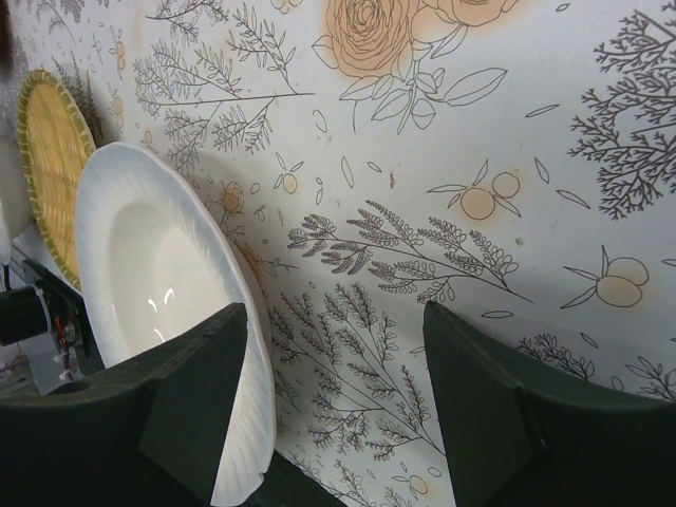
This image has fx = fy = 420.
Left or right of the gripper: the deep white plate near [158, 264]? Left, no doubt.
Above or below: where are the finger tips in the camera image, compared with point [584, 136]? The finger tips appear below point [584, 136] in the camera image.
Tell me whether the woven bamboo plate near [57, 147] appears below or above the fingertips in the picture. The woven bamboo plate near [57, 147] appears above the fingertips in the picture.
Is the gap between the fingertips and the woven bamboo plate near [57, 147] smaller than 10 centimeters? nope
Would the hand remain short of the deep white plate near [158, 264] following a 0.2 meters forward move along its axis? nope
